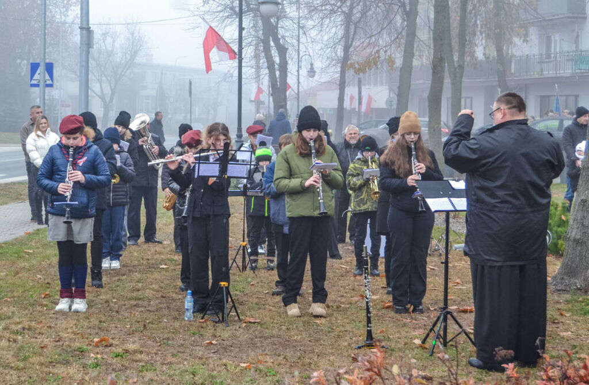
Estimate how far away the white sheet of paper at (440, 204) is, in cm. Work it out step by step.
Edge pixels: (425, 198), (455, 209)
Actual size ≈ 27.2 cm
Size in pixels = √((455 - 425)² + (209 - 198)²) = 32 px
Focal length ≈ 740 px
Distance = focal length · actual size / size in pixels = 740 · 27.2 / 32 = 629.0 cm
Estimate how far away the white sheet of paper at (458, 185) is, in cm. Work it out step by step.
Edge pixels: (450, 184), (465, 184)
Actual size ≈ 13.8 cm
Size in pixels = 465 - 450 = 15 px
Distance = focal length · actual size / size in pixels = 740 · 13.8 / 15 = 680.8 cm
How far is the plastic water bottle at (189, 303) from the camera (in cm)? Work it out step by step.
Edge pixels: (189, 289), (189, 320)
Actual size ≈ 31.8 cm
Size in pixels = 320 - 289 = 31 px
Distance = focal length · actual size / size in pixels = 740 · 31.8 / 31 = 759.1 cm
